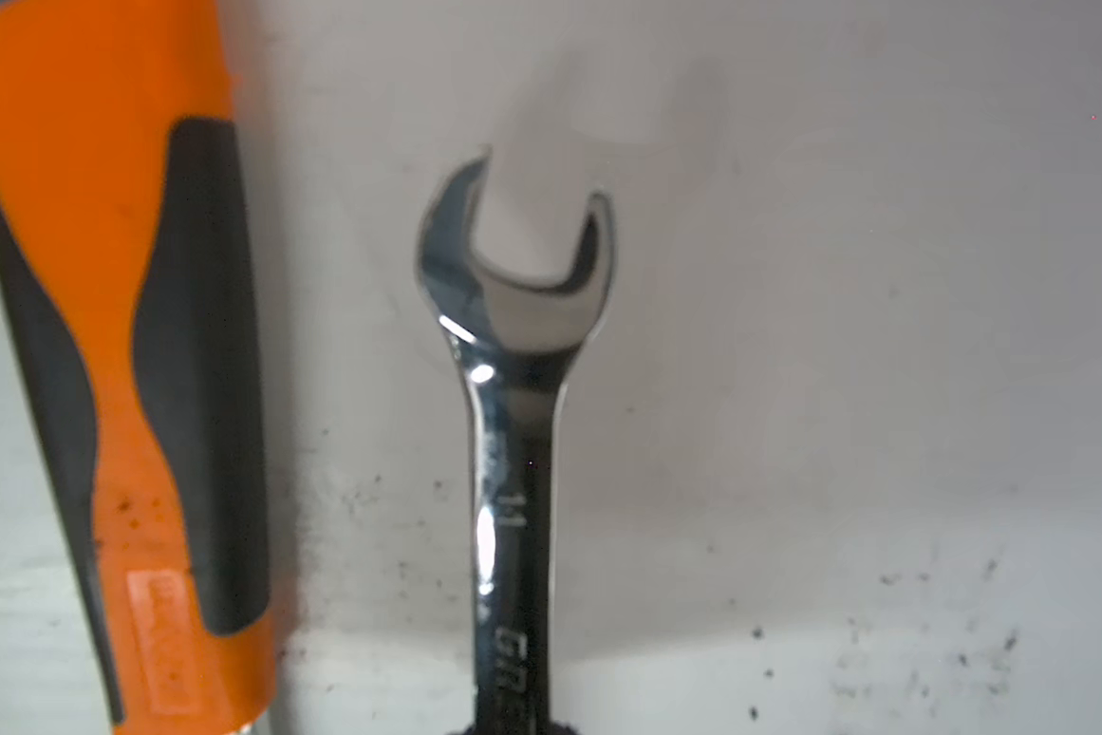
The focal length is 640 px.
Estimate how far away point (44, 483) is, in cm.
9.7
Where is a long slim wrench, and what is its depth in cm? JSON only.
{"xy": [85, 46], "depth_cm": 6.9}
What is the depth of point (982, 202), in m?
0.096
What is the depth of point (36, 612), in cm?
10.3
